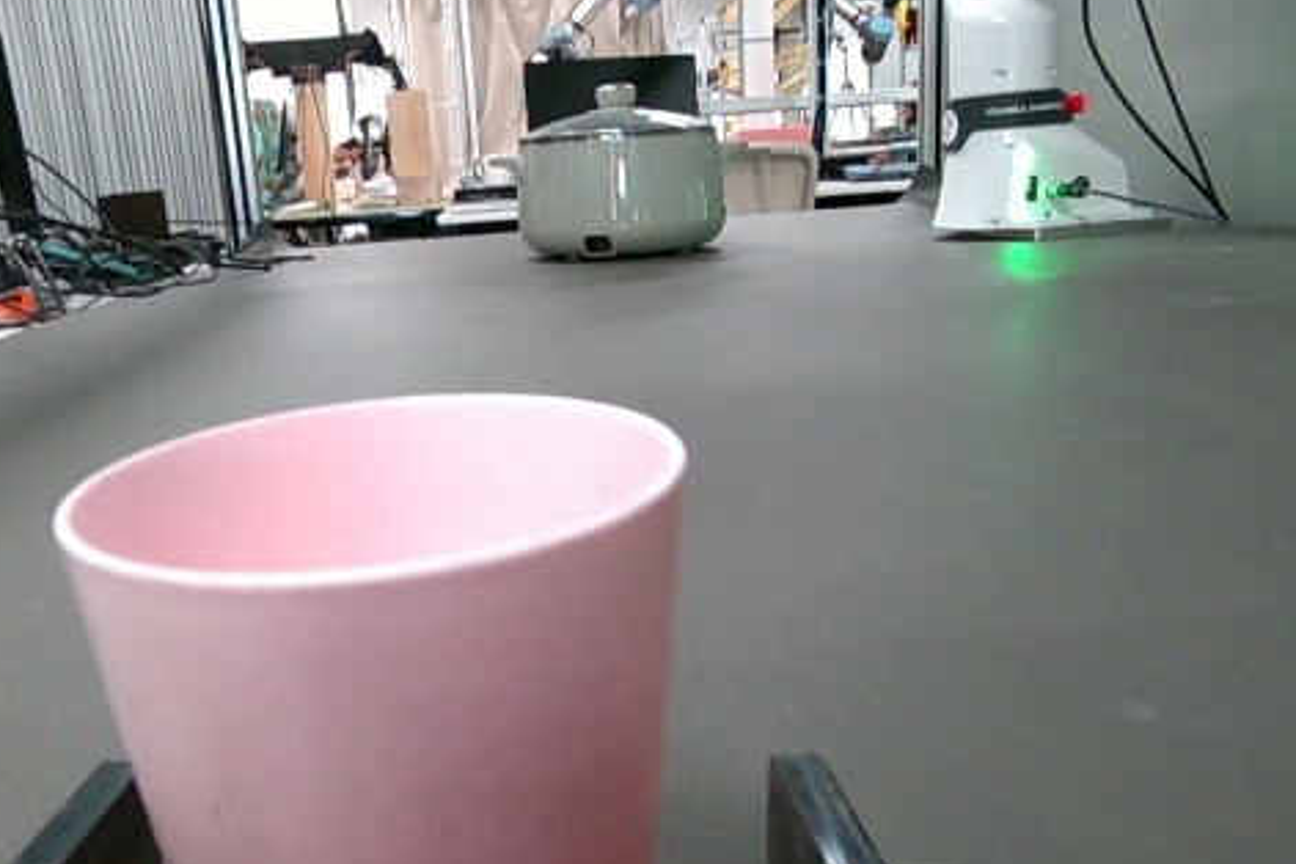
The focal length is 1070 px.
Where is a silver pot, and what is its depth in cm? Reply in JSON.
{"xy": [617, 182], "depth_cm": 117.2}
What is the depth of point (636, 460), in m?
0.138
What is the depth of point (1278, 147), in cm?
100.2
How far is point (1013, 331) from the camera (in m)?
0.617
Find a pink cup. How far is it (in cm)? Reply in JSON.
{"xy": [378, 623], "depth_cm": 9.4}
